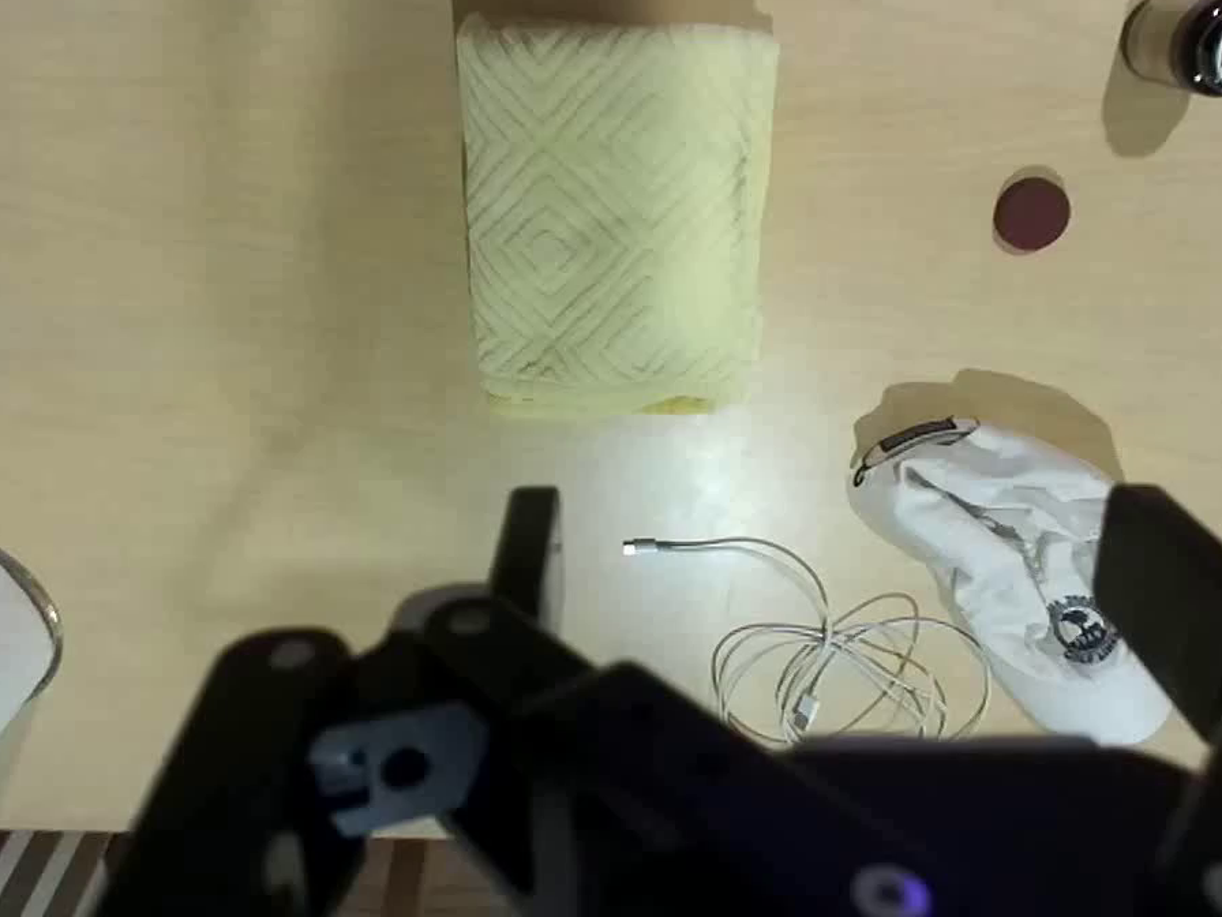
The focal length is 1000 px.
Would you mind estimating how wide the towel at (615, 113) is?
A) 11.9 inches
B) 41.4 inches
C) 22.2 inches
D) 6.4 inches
D)

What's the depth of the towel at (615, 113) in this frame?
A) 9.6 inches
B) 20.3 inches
B)

